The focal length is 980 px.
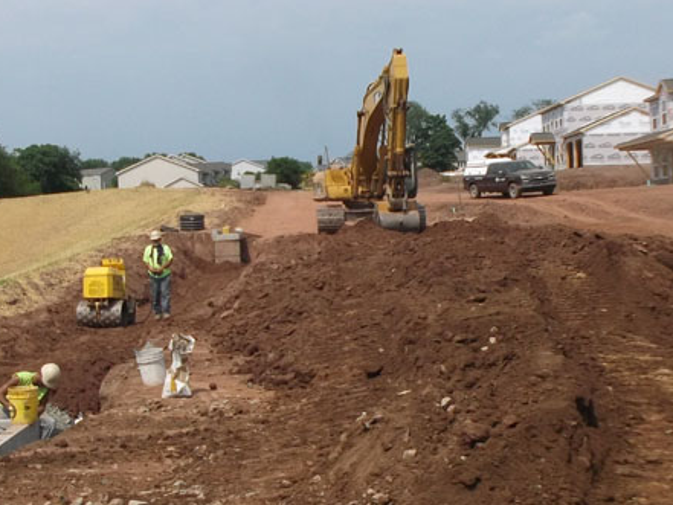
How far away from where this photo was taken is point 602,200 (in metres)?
33.3

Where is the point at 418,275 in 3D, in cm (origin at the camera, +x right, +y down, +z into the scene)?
(116, 33, 1419)

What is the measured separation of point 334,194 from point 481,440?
1733cm

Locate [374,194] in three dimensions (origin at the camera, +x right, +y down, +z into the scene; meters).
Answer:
(0.85, -1.32, 22.76)

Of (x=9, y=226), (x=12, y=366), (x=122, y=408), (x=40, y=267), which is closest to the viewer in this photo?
(x=122, y=408)

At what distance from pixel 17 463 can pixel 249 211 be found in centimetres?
2782

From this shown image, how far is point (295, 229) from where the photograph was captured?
100 feet

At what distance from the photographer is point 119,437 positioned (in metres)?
9.49

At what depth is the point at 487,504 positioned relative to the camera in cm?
581

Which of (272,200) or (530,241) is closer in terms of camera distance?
(530,241)

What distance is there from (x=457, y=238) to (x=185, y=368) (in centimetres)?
704

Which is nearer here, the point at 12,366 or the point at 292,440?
the point at 292,440

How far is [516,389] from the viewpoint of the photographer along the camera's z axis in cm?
756

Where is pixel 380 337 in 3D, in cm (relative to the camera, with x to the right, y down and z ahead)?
(51, 100, 1153)

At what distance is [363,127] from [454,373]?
45.0 ft

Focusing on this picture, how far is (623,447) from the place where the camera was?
23.9 feet

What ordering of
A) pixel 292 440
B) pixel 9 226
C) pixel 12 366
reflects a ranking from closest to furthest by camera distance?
1. pixel 292 440
2. pixel 12 366
3. pixel 9 226

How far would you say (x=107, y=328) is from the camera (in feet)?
54.7

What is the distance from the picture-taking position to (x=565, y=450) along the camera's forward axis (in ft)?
21.3

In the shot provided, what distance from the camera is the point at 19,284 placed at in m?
19.3

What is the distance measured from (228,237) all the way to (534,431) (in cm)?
1862

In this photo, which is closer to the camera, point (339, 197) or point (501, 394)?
point (501, 394)

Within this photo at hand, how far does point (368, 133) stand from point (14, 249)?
16705 millimetres
